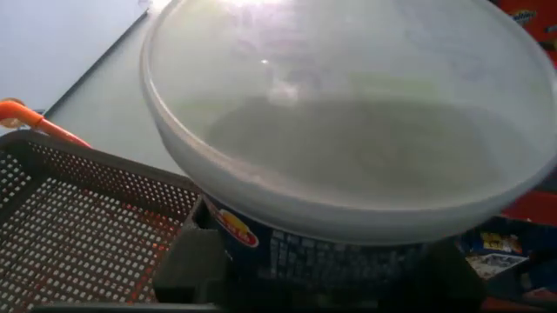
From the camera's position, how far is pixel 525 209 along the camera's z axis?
338 millimetres

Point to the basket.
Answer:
(78, 226)
